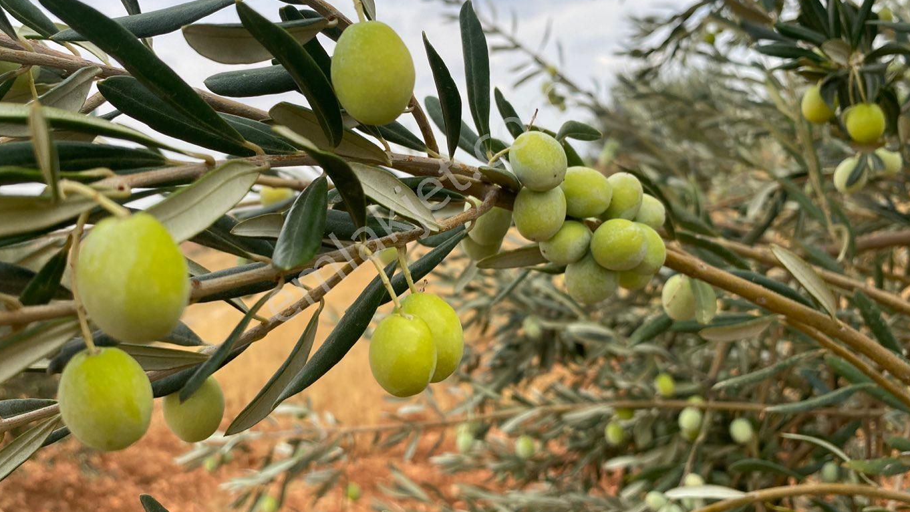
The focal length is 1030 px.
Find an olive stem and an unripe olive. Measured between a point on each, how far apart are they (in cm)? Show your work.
Olive stem: pixel (75, 283), depth: about 18.4 cm
Unripe olive: pixel (132, 278), depth: about 16.9 cm
Offset across the image: about 1.5 cm
Depth offset = 18.4 - 16.9 = 1.5 cm
Straight-line distance = sqrt(offset across the image^2 + depth offset^2) = sqrt(1.5^2 + 1.5^2) = 2.1 cm
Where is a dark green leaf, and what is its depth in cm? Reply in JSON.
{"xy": [136, 60], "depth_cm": 20.6}
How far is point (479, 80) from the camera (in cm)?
29.9
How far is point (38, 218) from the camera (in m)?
0.179
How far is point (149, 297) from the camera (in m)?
0.171
